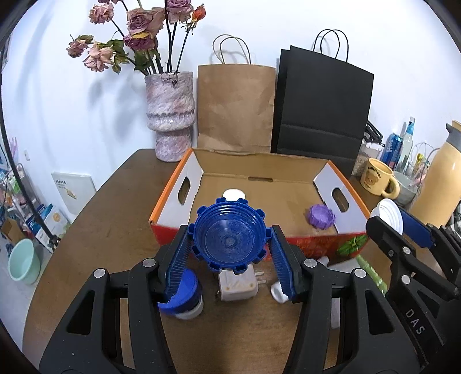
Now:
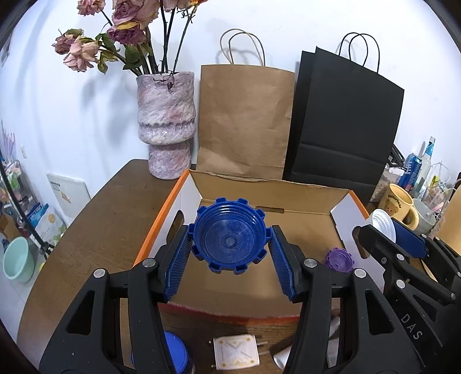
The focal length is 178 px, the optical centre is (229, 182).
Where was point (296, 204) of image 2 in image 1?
[283, 174]
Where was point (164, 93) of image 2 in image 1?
[170, 88]
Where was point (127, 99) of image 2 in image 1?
[133, 96]
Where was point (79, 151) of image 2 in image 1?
[86, 146]
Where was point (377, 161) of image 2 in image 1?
[354, 137]
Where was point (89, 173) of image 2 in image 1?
[95, 166]
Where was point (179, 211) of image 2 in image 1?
[186, 179]
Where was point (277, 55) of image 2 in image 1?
[260, 54]
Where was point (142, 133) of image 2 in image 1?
[151, 123]
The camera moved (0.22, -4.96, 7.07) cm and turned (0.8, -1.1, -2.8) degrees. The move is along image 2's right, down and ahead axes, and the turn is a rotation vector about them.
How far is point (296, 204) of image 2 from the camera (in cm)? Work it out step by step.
Same point in image 1: (283, 174)
Lens distortion: too large to triangulate
Depth by eye ≈ 32.7 cm
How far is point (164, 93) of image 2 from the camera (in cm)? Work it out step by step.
Same point in image 1: (170, 88)
Lens distortion: too large to triangulate
Depth by eye ≈ 27.8 cm
